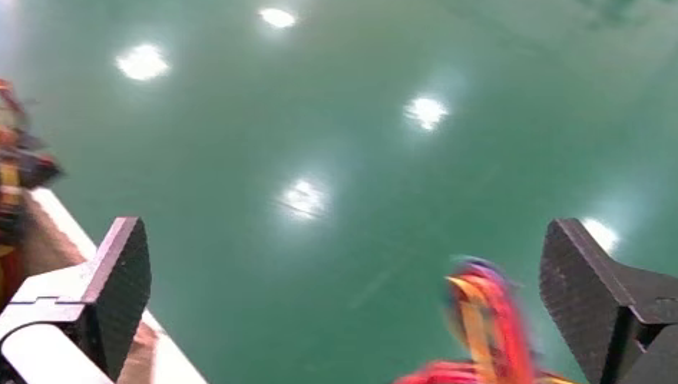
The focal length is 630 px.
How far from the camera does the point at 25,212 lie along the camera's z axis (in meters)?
0.396

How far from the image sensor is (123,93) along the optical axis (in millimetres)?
1919

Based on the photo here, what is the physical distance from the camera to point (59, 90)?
1855 mm

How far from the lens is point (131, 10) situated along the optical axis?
7.424 ft

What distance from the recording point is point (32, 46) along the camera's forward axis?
198.2 cm

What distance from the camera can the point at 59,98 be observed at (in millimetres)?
1834

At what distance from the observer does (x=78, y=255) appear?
406mm
